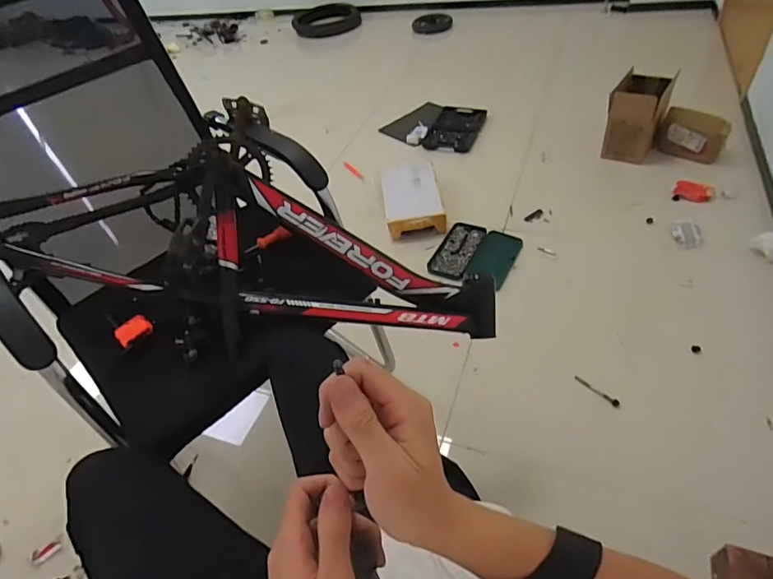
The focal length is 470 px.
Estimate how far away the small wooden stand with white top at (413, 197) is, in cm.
172.5
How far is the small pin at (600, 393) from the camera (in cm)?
116.1
